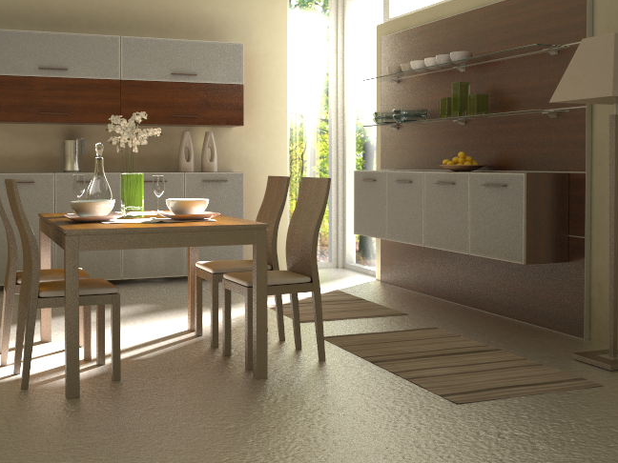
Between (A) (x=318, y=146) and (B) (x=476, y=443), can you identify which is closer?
(B) (x=476, y=443)

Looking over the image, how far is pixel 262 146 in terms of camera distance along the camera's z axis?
8444 millimetres

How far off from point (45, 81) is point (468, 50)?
3.62 metres

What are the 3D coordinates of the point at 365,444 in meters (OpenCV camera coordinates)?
(0.22, 0.83, 3.34)

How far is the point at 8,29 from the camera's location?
745 cm

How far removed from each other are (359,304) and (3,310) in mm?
2746

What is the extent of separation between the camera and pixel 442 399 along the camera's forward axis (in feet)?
13.0

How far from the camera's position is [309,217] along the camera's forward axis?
4.76 meters

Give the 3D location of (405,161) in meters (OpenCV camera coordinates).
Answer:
(0.84, -0.61, 7.32)

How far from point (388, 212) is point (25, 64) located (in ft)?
11.0

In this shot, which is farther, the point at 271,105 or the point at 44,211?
the point at 271,105

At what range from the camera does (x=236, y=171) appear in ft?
27.4

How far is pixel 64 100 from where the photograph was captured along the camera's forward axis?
7.36m

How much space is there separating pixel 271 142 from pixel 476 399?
496 centimetres

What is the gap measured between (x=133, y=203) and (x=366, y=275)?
12.8 ft

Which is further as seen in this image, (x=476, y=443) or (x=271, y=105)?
(x=271, y=105)

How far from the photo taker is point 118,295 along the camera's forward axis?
4.28 m

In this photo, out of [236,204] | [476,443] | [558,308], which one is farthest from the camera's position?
[236,204]

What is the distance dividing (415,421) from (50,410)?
5.28 feet

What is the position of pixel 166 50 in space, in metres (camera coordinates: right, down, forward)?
(-1.30, -1.66, 7.66)

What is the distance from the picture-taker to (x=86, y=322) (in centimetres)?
473

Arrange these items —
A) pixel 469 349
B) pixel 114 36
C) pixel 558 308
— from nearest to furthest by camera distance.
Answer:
pixel 469 349 → pixel 558 308 → pixel 114 36

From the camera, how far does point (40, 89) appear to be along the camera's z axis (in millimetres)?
7276
